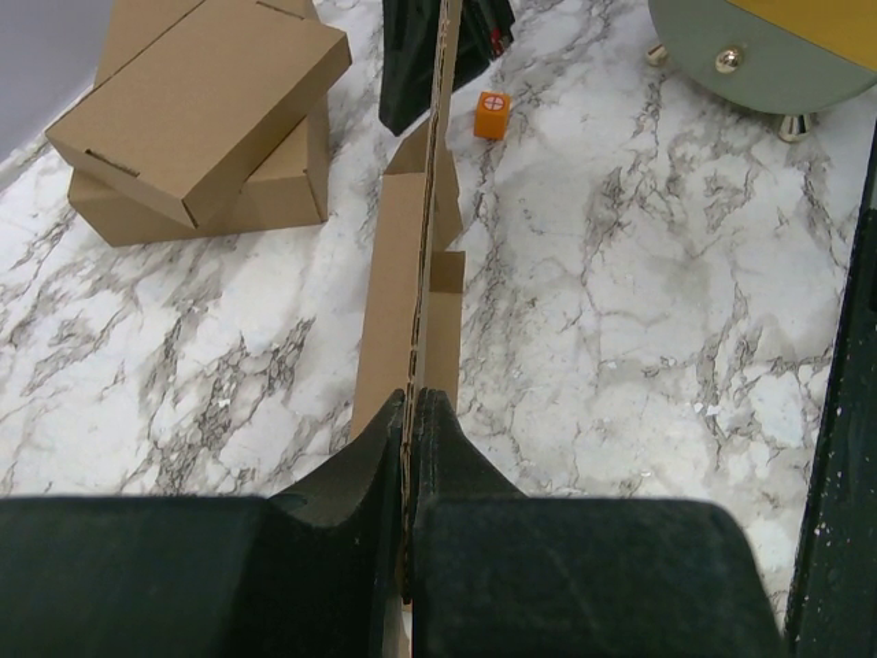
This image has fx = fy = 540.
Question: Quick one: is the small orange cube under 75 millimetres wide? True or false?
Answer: True.

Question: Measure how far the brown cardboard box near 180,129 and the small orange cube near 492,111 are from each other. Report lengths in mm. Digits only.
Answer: 260

